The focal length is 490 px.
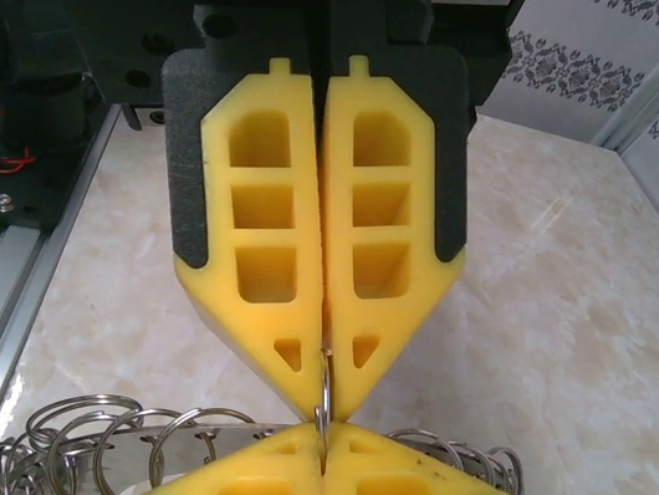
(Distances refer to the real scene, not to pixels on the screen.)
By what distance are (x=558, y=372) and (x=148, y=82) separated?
427 mm

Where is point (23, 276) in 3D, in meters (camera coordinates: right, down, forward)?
(-0.215, 0.021, 0.337)

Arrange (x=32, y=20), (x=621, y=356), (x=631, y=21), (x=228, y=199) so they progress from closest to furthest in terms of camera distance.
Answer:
(x=228, y=199) < (x=32, y=20) < (x=621, y=356) < (x=631, y=21)

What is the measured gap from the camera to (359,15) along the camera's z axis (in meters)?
0.088

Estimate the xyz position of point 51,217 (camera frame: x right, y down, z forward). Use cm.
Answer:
(-20.9, -2.3, 36.3)

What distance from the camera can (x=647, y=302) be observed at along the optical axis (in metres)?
0.542

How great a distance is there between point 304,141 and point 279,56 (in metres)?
0.016

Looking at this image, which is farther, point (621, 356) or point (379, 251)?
point (621, 356)

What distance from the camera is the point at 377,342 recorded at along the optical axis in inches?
3.45

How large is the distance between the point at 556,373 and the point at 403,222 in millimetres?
404

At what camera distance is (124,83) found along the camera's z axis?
0.114m

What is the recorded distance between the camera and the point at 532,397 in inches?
15.90

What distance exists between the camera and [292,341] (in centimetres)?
8.6

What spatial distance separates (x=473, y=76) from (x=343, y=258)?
0.068 meters

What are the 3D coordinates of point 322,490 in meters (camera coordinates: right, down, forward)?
(-0.001, 0.033, 0.065)

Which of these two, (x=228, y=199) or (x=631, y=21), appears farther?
(x=631, y=21)

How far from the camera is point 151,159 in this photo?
44.8 cm

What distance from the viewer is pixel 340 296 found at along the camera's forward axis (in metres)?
0.086

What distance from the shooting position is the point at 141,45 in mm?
102

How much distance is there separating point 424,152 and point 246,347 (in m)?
0.047

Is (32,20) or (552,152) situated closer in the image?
(32,20)

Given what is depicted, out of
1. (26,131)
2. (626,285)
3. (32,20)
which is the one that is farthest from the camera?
(626,285)

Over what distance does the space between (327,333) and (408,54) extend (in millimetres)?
52
